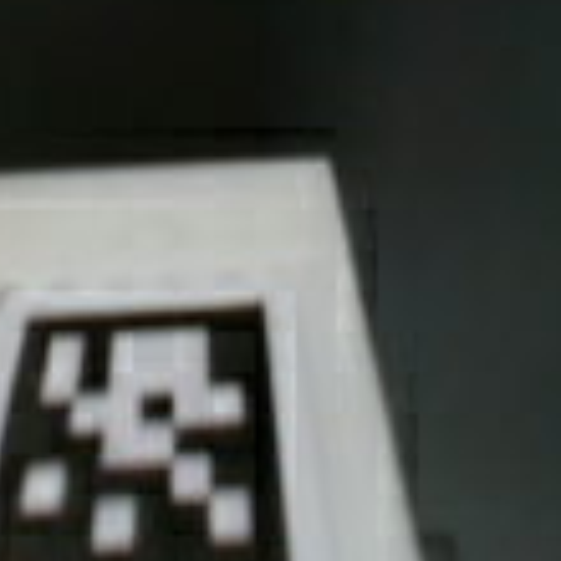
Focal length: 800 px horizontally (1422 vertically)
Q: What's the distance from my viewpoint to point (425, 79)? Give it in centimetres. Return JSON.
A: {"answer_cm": 10.9}
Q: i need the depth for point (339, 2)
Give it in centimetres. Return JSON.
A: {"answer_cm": 10.5}
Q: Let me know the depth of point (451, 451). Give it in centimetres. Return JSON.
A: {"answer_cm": 12.2}
